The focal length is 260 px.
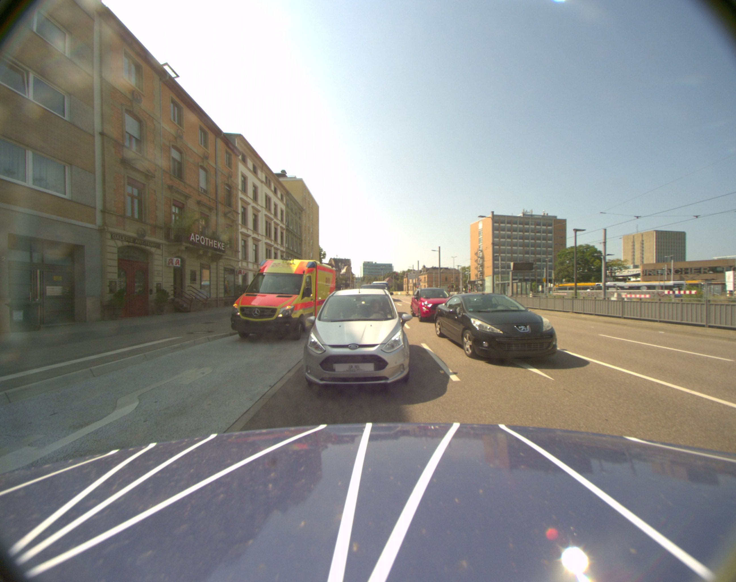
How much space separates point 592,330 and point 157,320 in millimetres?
20624

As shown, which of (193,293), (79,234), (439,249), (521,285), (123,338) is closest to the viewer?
(123,338)

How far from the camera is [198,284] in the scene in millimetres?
19701

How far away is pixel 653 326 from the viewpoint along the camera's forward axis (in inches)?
395

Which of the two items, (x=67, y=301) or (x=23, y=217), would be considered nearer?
(x=23, y=217)

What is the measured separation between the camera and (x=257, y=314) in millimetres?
7199

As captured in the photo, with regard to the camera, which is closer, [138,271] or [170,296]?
[138,271]

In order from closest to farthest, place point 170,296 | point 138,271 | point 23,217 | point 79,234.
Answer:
point 23,217 → point 79,234 → point 138,271 → point 170,296

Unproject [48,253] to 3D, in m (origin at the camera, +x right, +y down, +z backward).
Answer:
(-13.77, -1.73, -11.11)

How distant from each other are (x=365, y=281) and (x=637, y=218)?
6156cm

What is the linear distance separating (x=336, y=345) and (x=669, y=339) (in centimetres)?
1138

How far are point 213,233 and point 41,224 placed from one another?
35.1ft

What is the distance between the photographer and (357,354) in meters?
3.68

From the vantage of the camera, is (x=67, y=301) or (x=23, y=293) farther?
(x=67, y=301)

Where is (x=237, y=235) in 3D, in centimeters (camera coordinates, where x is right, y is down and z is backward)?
(-1286, -571, -2514)

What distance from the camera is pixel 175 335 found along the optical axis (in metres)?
9.15

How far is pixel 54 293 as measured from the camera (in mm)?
11263

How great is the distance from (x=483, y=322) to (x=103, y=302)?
17.1 meters

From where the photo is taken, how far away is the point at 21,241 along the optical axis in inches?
400

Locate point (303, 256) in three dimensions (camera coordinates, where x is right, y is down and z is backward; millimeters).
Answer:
(-12465, -7110, -48941)

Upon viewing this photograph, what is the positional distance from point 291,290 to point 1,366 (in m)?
6.57

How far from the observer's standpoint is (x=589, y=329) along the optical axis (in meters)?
10.6

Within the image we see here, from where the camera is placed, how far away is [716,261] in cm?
5374
